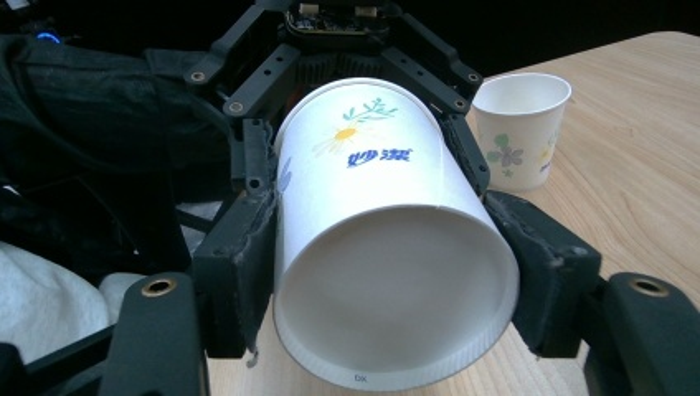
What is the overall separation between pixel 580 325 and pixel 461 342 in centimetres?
2.4

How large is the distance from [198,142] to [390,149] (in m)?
0.27

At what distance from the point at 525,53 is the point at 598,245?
2.537 feet

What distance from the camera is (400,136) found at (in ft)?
0.28

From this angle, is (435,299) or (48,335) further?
(48,335)

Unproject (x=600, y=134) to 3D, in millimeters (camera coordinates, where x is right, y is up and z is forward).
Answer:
(243, 61, 345)

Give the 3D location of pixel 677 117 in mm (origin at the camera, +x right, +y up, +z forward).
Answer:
(308, 75, 334)

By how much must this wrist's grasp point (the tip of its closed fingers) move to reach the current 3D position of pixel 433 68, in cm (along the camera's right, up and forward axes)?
(3.3, 7.1, 6.6)

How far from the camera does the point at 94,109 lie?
0.926 feet

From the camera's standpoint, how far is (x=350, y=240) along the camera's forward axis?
70 mm

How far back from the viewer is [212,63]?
5.97 inches

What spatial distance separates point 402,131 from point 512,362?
0.18 meters

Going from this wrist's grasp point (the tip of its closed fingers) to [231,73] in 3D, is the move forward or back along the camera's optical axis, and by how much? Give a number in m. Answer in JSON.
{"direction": "forward", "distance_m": 0.044}

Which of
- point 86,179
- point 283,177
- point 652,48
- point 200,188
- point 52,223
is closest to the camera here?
point 283,177

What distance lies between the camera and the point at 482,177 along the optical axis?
137 millimetres

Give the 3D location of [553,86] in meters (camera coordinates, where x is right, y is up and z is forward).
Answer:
(0.165, 0.090, 0.288)

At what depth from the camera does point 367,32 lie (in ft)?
0.56

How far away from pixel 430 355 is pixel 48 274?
328 millimetres

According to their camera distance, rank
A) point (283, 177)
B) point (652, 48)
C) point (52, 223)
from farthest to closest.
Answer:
point (652, 48) → point (52, 223) → point (283, 177)

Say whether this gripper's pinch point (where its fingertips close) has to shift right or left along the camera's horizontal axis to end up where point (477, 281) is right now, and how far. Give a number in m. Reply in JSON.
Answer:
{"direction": "right", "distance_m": 0.018}

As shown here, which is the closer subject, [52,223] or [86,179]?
[52,223]

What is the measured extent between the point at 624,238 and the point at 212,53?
11.17 inches

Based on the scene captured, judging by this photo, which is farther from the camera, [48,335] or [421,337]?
[48,335]

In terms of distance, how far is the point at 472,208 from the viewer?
0.229 feet

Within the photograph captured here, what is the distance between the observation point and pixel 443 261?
74 millimetres

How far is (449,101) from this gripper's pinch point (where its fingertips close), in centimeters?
7.9

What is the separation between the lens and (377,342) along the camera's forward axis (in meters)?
0.08
